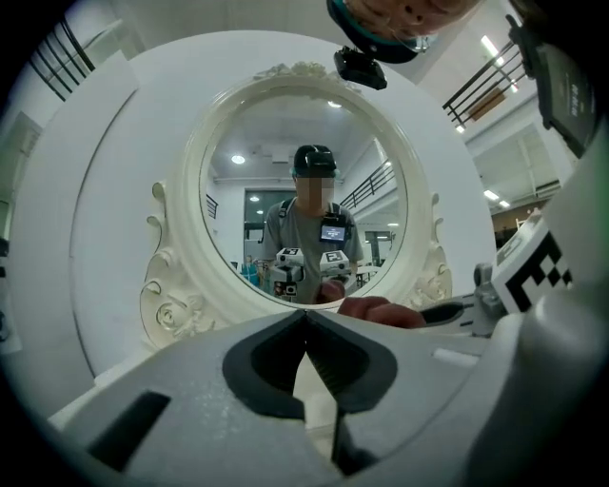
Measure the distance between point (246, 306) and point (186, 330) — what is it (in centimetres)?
11.8

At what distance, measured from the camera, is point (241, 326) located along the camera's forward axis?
0.249 feet

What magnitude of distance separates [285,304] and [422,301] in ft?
0.916

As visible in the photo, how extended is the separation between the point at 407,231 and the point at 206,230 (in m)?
0.388

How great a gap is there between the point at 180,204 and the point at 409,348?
30.1 centimetres

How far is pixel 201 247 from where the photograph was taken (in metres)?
0.186

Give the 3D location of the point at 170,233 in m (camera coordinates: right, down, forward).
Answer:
(-0.211, -0.011, 0.178)

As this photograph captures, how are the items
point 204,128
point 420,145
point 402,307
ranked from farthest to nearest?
point 420,145, point 204,128, point 402,307

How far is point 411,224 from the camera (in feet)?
0.882

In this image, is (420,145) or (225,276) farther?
(420,145)

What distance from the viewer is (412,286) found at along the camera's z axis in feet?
0.758

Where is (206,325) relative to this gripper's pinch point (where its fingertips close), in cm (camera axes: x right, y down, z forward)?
(-16.1, 8.0, 7.0)

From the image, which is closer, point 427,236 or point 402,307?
point 402,307

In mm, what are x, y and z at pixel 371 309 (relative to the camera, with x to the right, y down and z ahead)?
(78, 81, 151)

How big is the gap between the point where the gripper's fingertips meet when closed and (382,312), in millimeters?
84

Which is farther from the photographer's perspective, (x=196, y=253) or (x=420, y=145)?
(x=420, y=145)

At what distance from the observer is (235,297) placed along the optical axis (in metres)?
0.183

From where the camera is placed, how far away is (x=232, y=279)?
0.200 metres

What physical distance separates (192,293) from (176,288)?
0.104 ft

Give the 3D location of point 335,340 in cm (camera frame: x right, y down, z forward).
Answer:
(1.7, 5.6, 7.1)

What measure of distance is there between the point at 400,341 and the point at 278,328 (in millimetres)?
66

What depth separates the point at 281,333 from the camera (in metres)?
0.074

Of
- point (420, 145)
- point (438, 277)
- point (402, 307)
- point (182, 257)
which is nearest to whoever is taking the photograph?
point (402, 307)

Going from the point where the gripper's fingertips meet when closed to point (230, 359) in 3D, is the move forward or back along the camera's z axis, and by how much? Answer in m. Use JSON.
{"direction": "back", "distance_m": 0.064}

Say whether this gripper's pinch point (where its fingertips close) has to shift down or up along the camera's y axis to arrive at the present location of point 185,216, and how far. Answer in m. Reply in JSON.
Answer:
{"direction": "up", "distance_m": 0.091}

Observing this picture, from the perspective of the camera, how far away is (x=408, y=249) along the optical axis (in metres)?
0.249

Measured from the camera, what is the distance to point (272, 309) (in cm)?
19.5
